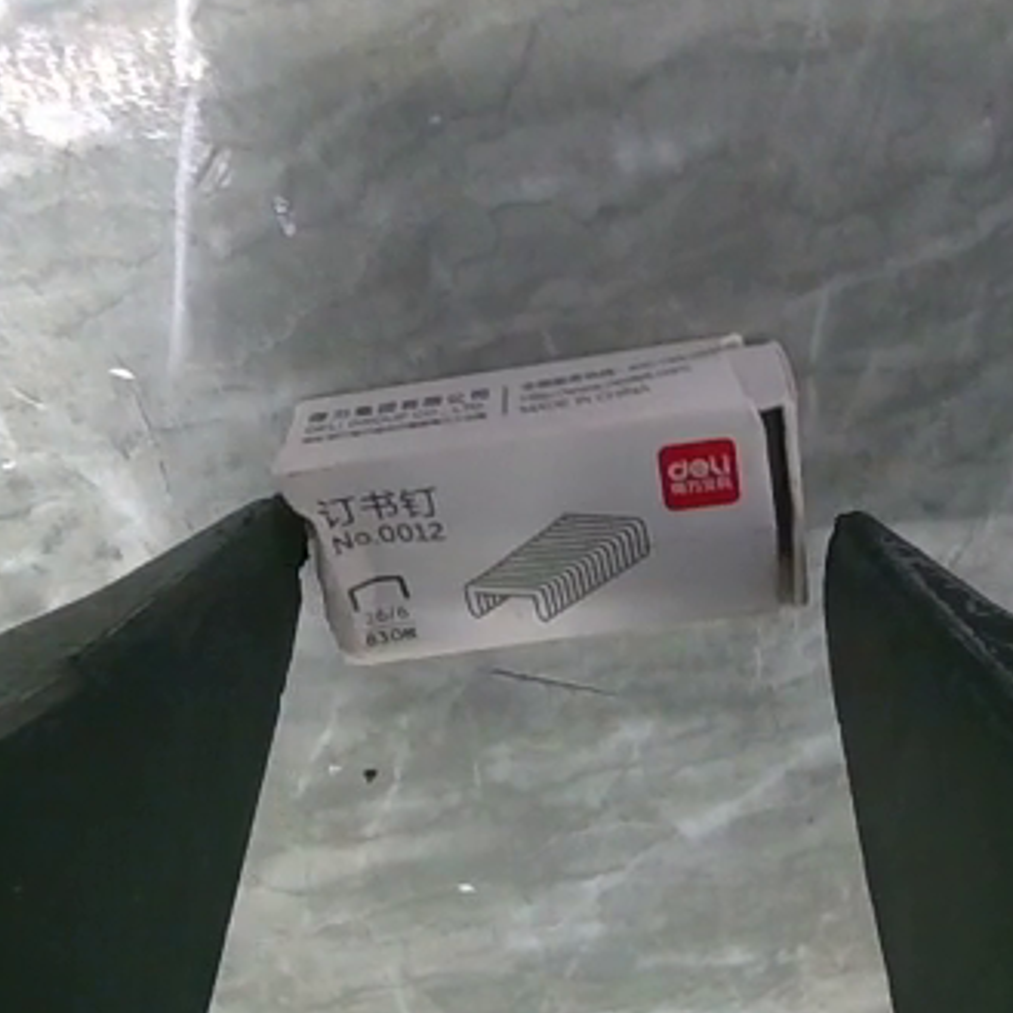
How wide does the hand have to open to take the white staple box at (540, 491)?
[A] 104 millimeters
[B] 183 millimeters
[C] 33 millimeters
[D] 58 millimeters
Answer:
C
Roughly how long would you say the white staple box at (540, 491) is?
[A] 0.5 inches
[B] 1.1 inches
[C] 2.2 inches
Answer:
C
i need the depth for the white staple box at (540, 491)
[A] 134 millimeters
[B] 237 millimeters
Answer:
A
